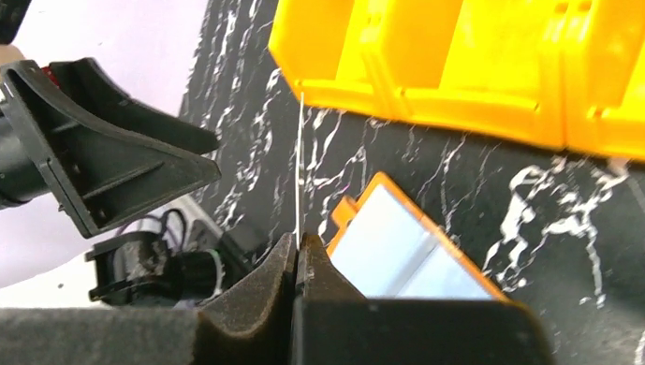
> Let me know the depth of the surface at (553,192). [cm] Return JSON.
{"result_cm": 24.9}
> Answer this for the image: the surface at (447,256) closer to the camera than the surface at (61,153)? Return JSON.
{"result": false}
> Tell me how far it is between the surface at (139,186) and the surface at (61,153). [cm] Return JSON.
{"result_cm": 4.4}
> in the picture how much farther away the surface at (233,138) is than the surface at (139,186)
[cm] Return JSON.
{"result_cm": 29.9}
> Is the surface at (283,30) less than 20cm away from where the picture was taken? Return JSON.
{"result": false}
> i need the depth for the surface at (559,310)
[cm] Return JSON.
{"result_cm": 23.9}
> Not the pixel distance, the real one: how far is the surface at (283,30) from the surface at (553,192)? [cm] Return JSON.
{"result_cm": 24.7}
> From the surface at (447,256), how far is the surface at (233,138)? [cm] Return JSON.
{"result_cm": 34.8}
